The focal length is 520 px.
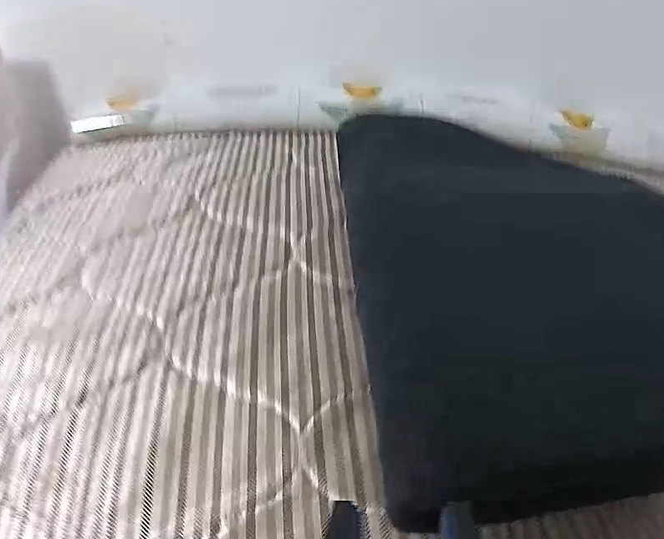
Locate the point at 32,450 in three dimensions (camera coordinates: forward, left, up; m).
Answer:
(0.218, 0.156, -0.081)

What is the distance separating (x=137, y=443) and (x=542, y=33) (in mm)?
565

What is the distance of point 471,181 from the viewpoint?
1.032ft

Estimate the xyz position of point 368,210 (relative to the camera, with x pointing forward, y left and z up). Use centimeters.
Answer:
(30.3, -2.1, 3.5)

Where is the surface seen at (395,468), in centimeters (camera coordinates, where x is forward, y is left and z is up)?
(17.6, -2.2, -7.2)

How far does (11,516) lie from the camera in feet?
0.617

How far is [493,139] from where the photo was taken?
0.405 meters

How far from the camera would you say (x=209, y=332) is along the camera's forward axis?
289mm

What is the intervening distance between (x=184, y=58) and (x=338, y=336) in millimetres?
390

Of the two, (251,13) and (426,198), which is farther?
(251,13)

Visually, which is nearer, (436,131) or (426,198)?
(426,198)

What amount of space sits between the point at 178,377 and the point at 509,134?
0.433 m

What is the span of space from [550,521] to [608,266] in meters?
0.132

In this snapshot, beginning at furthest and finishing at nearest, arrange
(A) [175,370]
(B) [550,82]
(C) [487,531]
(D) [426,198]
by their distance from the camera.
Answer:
1. (B) [550,82]
2. (D) [426,198]
3. (A) [175,370]
4. (C) [487,531]

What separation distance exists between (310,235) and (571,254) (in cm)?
18.7

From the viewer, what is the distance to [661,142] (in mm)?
555

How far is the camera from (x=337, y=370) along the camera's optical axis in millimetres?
270

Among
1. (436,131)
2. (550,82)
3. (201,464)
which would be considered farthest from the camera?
(550,82)

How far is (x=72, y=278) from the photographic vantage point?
1.066ft

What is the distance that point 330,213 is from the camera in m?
0.397

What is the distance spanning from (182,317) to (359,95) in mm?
322

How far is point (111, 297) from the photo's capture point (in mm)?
311

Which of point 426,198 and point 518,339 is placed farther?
point 426,198
